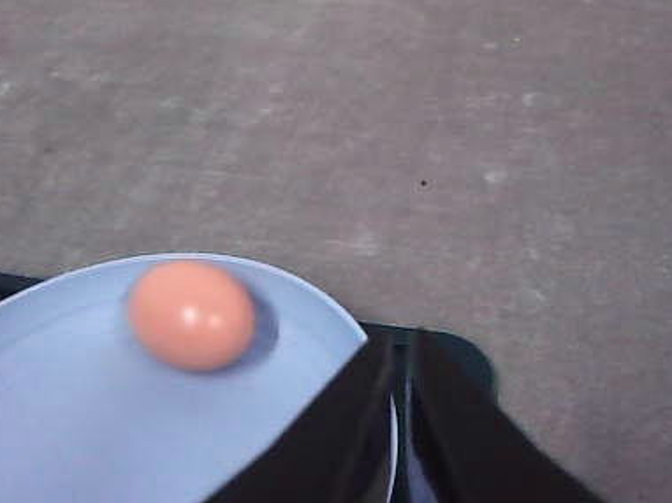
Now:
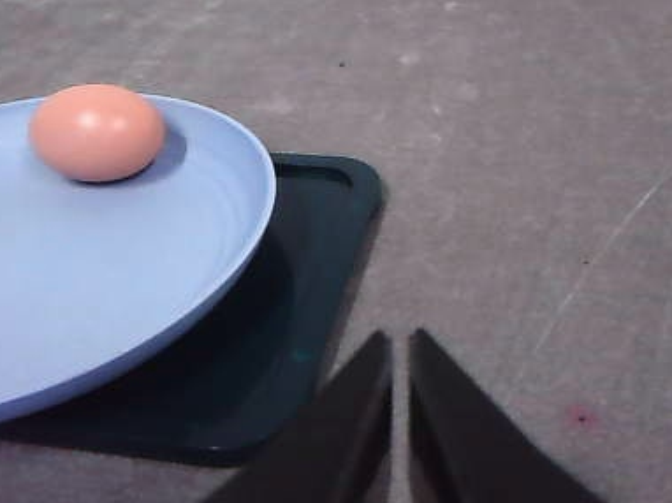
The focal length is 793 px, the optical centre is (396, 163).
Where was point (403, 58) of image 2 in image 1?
[489, 176]
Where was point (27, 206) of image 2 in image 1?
[119, 401]
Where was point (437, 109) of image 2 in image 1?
[534, 254]
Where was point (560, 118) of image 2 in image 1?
[669, 273]
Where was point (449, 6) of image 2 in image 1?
[528, 99]
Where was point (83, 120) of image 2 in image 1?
[185, 314]
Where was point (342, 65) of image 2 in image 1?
[424, 184]
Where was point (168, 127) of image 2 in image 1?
[257, 298]
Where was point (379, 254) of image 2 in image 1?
hidden
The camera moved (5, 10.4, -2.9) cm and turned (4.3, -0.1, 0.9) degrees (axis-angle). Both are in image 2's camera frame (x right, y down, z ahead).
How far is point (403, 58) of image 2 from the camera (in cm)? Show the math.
In image 1: (489, 176)
Lens distortion: small
Corrected for the turn = (489, 176) rotated by (-4.3, 0.1, -0.9) degrees = (491, 234)
Parallax in y = 234 − 58 = 176 px
Pixels from centre = 234 − 163 = 71 px
Depth = (focal length × move down − pixels from centre × move ahead) ÷ parallax = (793 × 10.4 − 71 × (-2.9)) ÷ 176 = (8247.2 − (-205.9)) ÷ 176 = 8453.1 ÷ 176 = 48.0 cm
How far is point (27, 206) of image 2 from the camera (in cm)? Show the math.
In image 1: (119, 401)
Lens distortion: small
Corrected for the turn = (119, 401) rotated by (-4.3, 0.1, -0.9) degrees = (118, 472)
Parallax in y = 472 − 206 = 266 px
Pixels from centre = 472 − 163 = 309 px
Depth = (focal length × move down − pixels from centre × move ahead) ÷ parallax = (793 × 10.4 − 309 × (-2.9)) ÷ 266 = (8247.2 − (-896.1)) ÷ 266 = 9143.3 ÷ 266 = 34.4 cm
